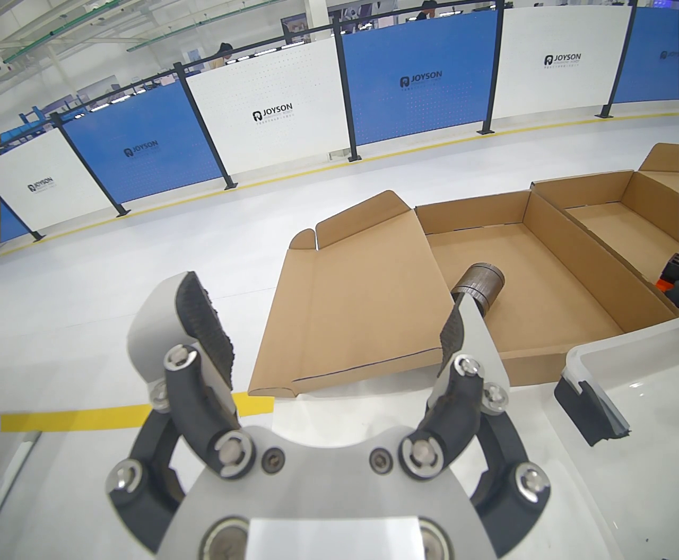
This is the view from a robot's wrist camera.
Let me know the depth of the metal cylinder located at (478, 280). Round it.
0.3 metres
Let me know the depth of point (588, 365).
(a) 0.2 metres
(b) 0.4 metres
(a) 0.2 metres
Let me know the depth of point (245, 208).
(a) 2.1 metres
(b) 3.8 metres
(a) 2.1 metres
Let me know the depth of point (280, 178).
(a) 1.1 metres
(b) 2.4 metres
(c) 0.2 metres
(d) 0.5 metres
(b) 2.4 metres
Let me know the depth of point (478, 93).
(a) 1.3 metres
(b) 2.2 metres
(b) 2.2 metres
